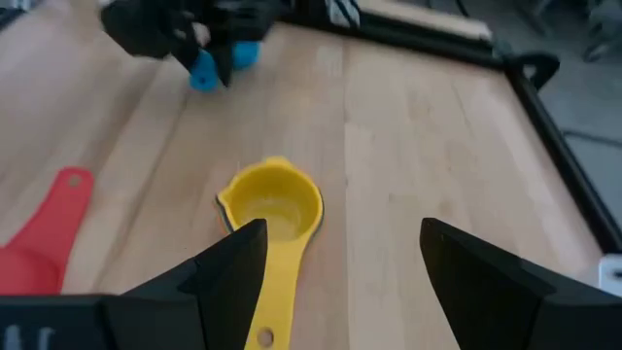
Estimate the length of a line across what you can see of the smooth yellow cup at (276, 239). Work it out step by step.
Actual size: about 11.5 cm
Opposite edges: (262, 163), (292, 318)
Size in pixels = sqrt((292 - 262)^2 + (318 - 163)^2) = 158 px
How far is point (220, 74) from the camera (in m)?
0.35
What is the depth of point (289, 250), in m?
0.21
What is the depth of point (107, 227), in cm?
25.6
